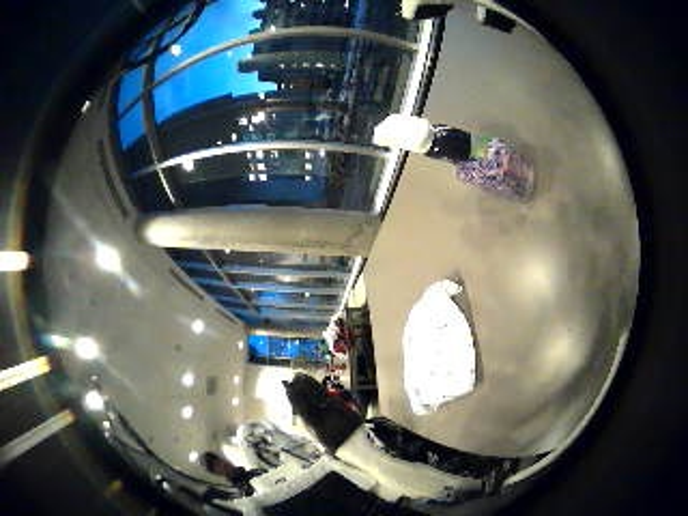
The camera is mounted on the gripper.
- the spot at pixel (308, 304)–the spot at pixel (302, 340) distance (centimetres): 255.1
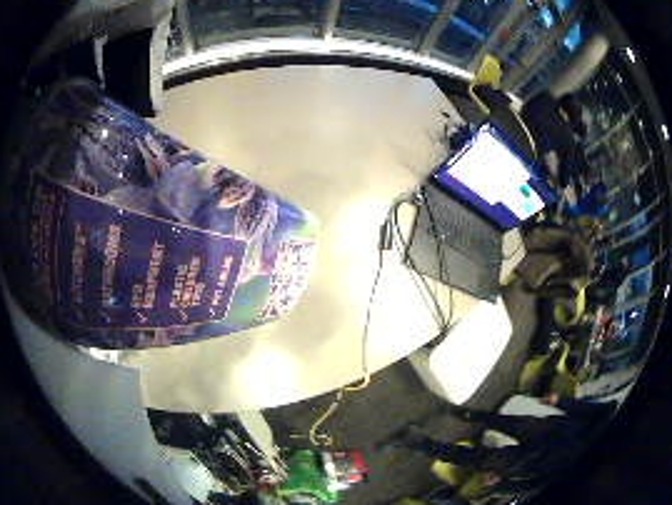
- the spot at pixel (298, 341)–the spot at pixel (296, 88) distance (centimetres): 68.8
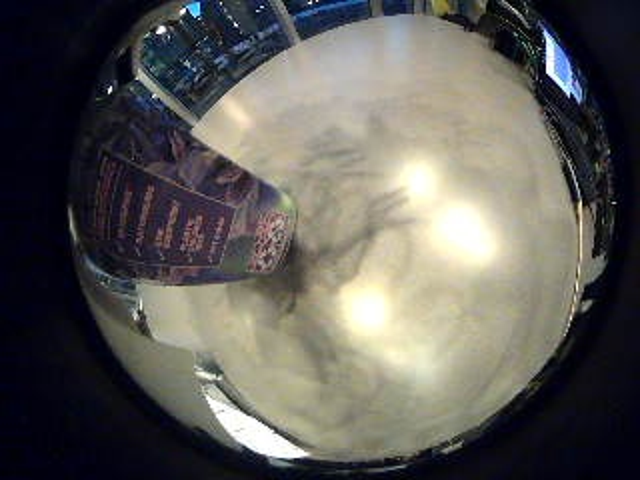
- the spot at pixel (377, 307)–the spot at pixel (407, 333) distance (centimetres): 3.0
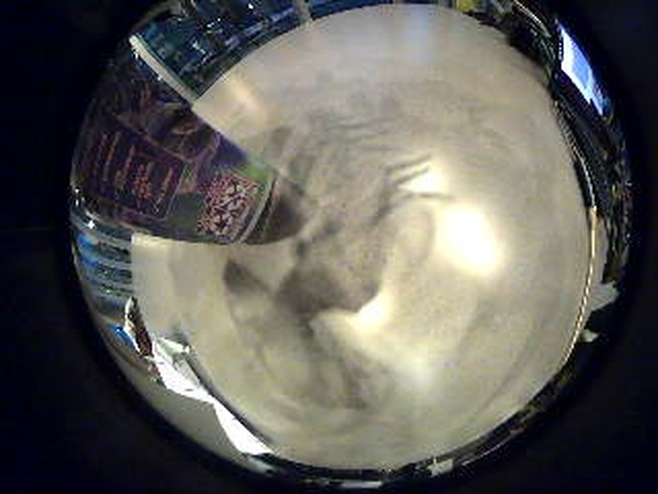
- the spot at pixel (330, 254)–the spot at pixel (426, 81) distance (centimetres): 17.4
